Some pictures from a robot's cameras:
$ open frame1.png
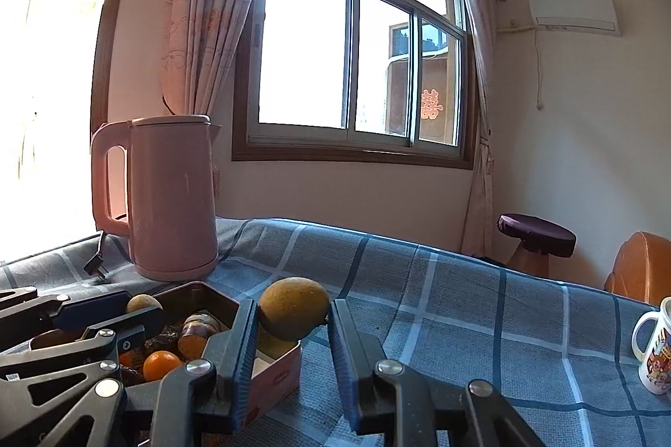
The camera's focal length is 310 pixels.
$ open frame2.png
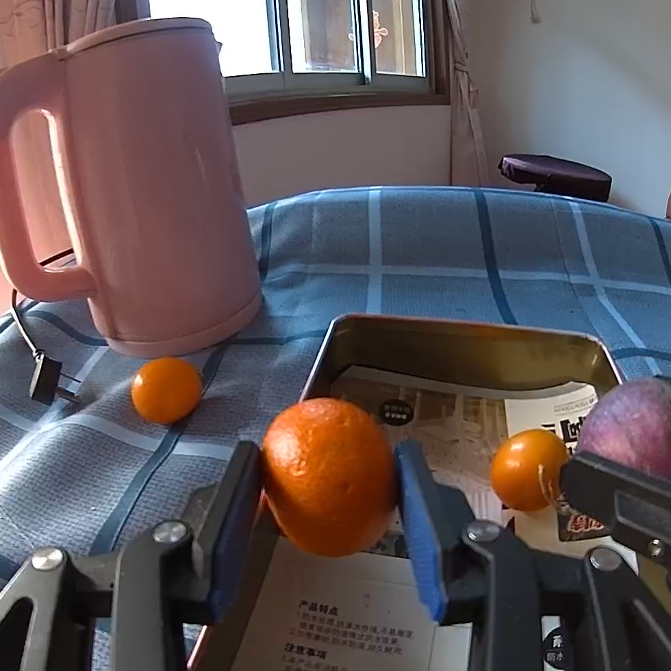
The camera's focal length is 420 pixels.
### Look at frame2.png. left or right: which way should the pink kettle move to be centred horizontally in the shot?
right

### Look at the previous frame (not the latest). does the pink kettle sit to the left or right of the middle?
left

